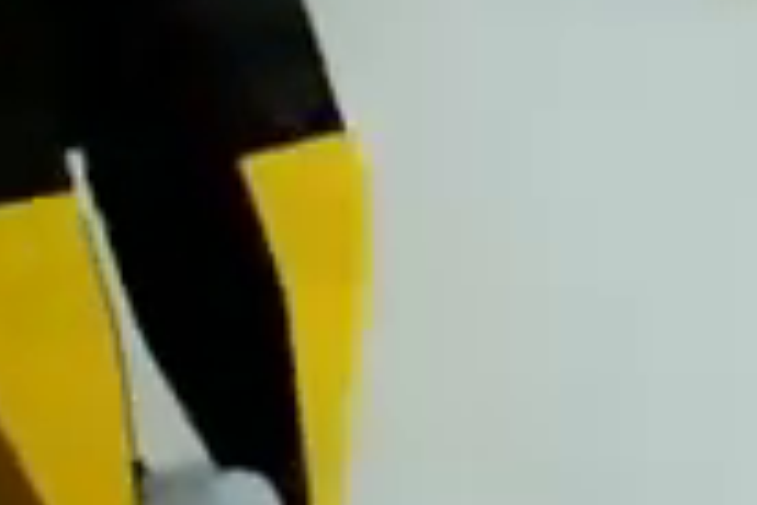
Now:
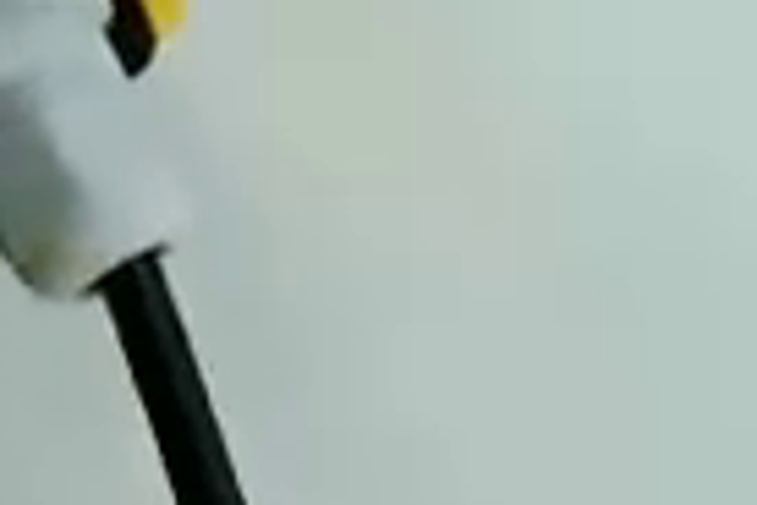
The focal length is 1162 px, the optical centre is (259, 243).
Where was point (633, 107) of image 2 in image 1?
[604, 417]
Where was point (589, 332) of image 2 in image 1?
out of view
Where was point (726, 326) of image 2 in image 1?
out of view
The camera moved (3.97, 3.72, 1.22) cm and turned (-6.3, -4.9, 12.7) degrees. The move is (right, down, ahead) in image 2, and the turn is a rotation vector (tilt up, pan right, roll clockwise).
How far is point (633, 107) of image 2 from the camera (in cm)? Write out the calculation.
In image 1: (604, 417)
Lens distortion: too large to triangulate
Depth by eye ≈ 42.8 cm
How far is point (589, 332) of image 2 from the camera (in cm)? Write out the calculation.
In image 1: out of view, so can't triangulate
Depth by eye ≈ 34.6 cm
